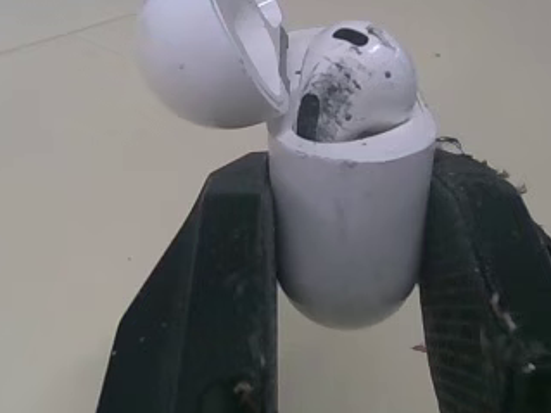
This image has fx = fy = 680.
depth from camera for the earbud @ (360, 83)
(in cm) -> 7.6 cm.
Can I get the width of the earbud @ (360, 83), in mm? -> 13 mm.
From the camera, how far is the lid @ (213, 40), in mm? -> 72 mm.
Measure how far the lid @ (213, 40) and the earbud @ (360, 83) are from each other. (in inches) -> 0.7 in.
